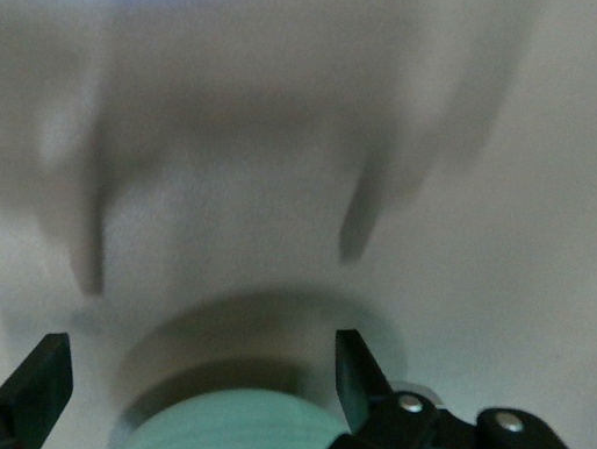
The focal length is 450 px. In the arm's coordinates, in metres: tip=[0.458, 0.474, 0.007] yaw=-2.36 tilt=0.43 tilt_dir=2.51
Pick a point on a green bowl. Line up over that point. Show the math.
Green bowl: pixel (243, 425)
Where the gripper would land: (204, 310)
Error right in the picture ≈ 0.012 m
Error up in the picture ≈ -0.028 m
Picture right, in the arm's axes = (cos(yaw), sin(yaw)) = (cos(-2.36), sin(-2.36)) = (-0.710, -0.704)
Picture up, in the arm's axes = (-sin(yaw), cos(yaw)) = (0.704, -0.710)
Move = error right × picture right + error up × picture up = 0.012 × (-0.710, -0.704) + (-0.028) × (0.704, -0.710) = (-0.028, 0.011) m
Goal = tip + move = (0.458, 0.474) + (-0.028, 0.011) = (0.430, 0.485) m
Length of the move = √((-0.028)² + 0.011²) = 0.030 m
Lined up before the move (within 0.02 m)? 0.030 ≥ 0.02, so no
